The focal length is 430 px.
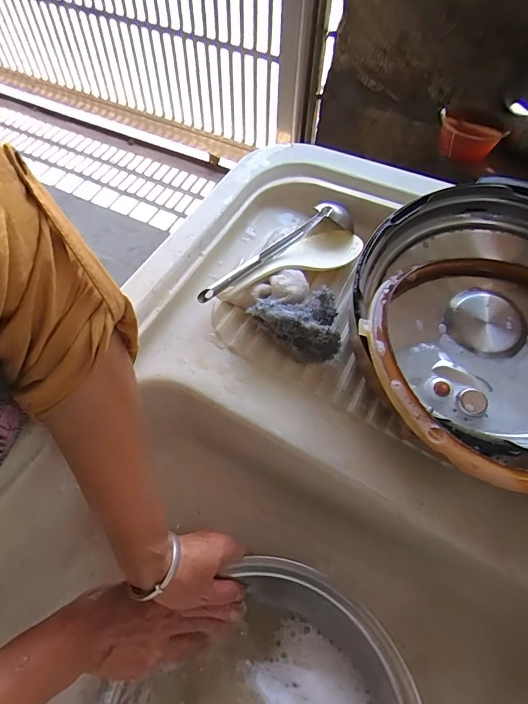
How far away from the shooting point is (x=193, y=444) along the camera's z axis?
48.3 cm

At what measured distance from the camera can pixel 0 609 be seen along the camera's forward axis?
36.1cm

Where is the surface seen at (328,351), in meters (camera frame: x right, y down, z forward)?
(0.062, -0.001, 0.415)

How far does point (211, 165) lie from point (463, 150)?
3.350 ft

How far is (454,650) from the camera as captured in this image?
1.322 feet

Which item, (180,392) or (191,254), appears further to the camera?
(191,254)

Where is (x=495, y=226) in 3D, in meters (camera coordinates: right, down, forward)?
(0.246, -0.134, 0.463)

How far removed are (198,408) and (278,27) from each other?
1.259 meters

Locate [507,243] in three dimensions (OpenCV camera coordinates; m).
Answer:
(0.261, -0.116, 0.466)

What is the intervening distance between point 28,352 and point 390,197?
43.2 cm

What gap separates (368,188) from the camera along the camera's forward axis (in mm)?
523

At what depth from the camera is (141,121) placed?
6.001 ft

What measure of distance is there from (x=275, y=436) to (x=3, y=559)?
24.1cm

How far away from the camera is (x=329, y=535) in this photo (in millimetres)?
452

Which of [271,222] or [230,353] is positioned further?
[271,222]

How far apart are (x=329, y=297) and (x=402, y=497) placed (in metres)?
0.194

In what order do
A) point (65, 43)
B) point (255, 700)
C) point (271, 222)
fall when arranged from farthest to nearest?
point (65, 43) → point (271, 222) → point (255, 700)

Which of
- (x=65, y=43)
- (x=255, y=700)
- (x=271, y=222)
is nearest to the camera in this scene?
(x=255, y=700)

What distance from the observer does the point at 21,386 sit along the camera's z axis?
27.8cm

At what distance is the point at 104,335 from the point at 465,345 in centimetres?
33.3

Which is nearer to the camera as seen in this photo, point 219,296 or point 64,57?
point 219,296

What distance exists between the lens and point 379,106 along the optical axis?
1433 mm

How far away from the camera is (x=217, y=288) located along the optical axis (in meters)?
0.418
